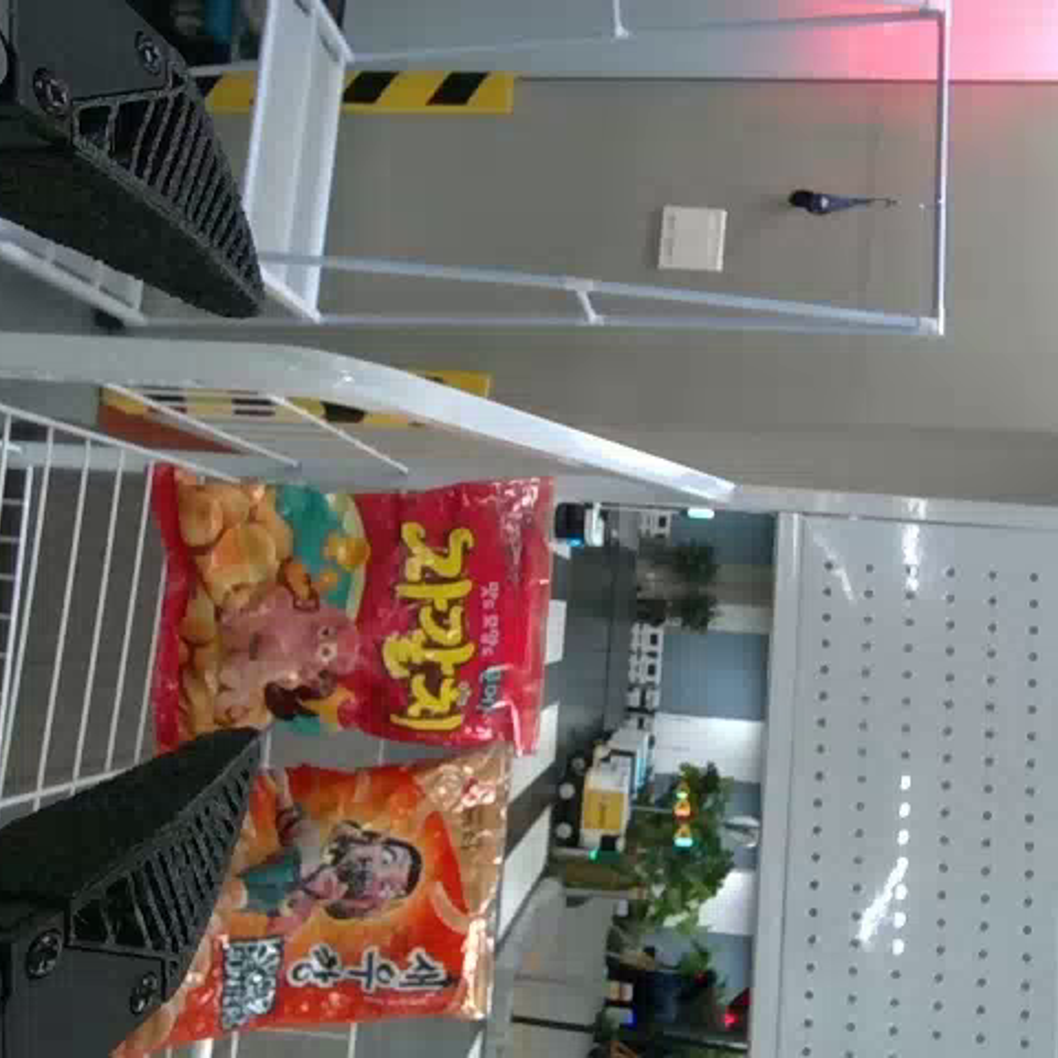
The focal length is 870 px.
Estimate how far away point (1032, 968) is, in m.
0.505
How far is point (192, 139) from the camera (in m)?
0.127
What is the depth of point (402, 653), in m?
0.492
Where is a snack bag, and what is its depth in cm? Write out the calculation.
Pixel: (384, 616)
Edges: (164, 607), (546, 611)
Apparent size = √((546 − 164)² + (611 − 607)²) = 382 px
Physical size ≈ 21.9 cm
Depth = focal length × physical size / apparent size = 870 × 21.9 / 382 = 49.9 cm
